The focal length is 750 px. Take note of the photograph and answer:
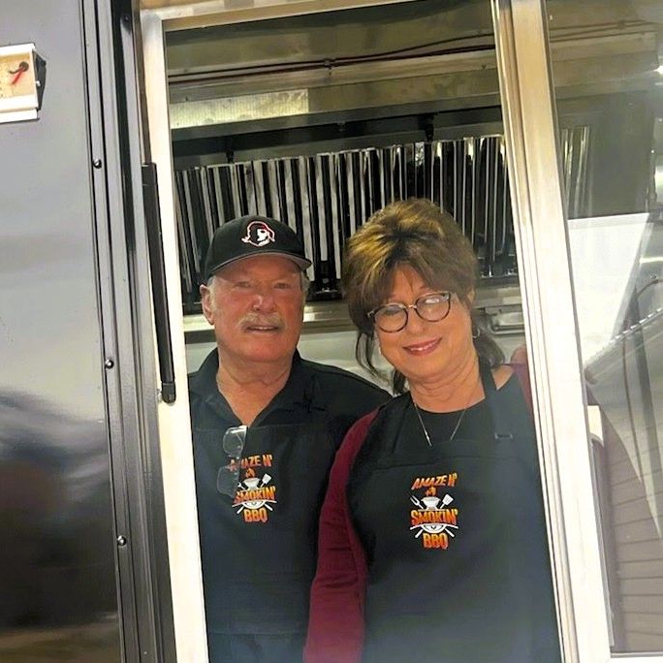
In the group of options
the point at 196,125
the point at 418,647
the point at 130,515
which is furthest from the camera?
the point at 196,125

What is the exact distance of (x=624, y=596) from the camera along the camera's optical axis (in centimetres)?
143

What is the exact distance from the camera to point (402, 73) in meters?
2.72

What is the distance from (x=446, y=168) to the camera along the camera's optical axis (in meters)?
3.02

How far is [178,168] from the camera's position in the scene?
303 cm

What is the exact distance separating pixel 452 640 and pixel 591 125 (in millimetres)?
1848

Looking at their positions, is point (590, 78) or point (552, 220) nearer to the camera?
point (552, 220)

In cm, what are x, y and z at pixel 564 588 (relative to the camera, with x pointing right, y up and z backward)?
(39, -43, -127)

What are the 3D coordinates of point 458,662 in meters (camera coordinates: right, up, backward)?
(0.39, -1.01, -2.31)

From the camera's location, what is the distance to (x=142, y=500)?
1.21 metres

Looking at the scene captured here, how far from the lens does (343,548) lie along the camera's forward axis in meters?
2.65

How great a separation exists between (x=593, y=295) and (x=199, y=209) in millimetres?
1769

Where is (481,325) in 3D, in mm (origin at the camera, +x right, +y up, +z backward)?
(564, 24, -2840)

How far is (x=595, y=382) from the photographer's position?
1.66 meters

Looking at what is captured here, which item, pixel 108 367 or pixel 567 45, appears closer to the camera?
pixel 108 367

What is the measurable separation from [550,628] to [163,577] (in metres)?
1.43

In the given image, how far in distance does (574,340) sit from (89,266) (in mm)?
821

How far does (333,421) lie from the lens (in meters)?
2.91

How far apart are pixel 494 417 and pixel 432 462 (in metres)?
0.27

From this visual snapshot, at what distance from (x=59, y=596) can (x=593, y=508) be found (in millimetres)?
879

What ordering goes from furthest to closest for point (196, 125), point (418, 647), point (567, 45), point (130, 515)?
point (196, 125), point (418, 647), point (567, 45), point (130, 515)

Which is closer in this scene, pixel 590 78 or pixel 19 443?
pixel 19 443

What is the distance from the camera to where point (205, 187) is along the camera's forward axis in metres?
3.15
